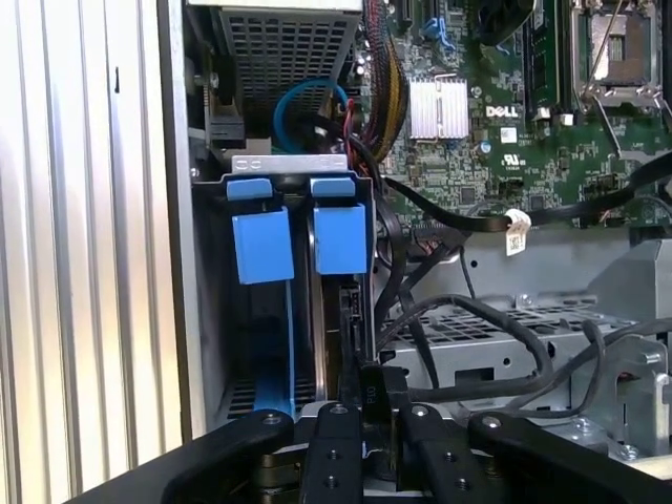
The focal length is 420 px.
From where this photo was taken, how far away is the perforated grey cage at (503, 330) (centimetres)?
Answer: About 25.4 centimetres
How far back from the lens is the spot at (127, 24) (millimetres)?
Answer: About 292 millimetres
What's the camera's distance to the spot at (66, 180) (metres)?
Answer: About 0.288 metres
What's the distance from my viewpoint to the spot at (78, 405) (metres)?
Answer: About 0.293 metres
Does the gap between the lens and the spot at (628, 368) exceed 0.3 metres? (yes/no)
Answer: No
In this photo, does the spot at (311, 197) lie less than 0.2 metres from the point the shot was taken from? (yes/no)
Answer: Yes
